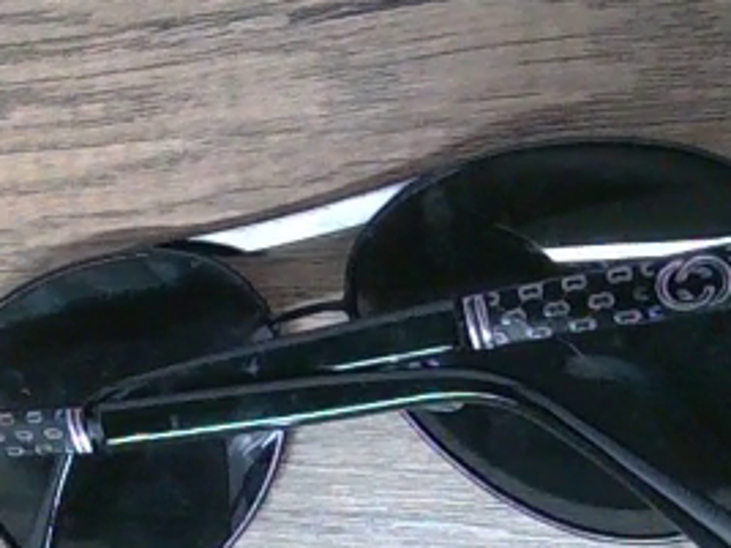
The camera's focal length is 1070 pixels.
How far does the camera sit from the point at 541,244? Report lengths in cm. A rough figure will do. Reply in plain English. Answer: The z-distance from the camera to the point at 541,244 is 14 cm.
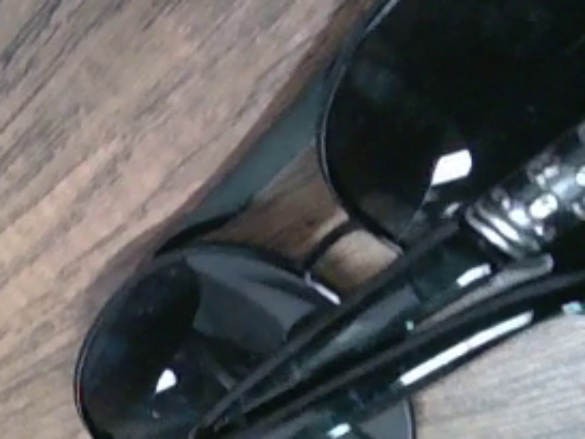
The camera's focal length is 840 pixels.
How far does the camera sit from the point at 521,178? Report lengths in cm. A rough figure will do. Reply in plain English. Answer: The z-distance from the camera to the point at 521,178 is 7 cm.
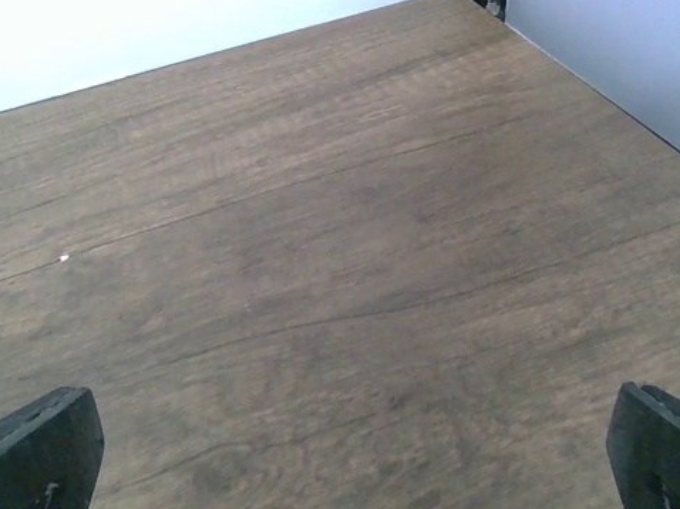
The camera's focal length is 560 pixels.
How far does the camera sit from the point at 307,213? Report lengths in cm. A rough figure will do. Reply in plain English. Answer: The z-distance from the camera to the point at 307,213 is 27 cm.
